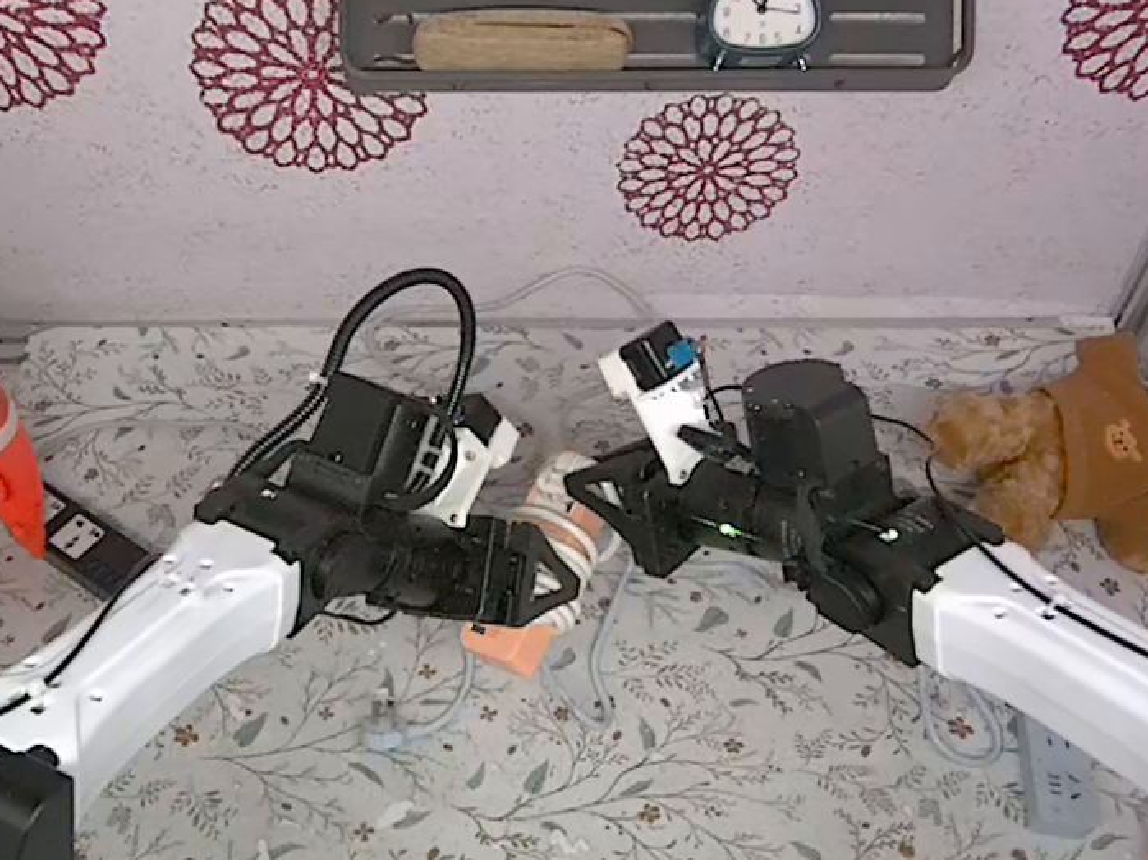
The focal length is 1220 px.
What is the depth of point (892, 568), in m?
0.61
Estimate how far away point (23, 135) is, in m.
1.10
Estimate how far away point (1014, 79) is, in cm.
107.8
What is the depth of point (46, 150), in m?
1.11
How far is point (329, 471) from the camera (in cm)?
69.4
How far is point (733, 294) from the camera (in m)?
1.27
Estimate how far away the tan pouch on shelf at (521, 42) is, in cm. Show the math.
Edges: (413, 42), (629, 42)
Physical size ≈ 16.1 cm
Apparent size = 629 − 413 = 216 px
Distance from the camera = focal length × physical size / apparent size = 1220 × 16.1 / 216 = 90.9 cm
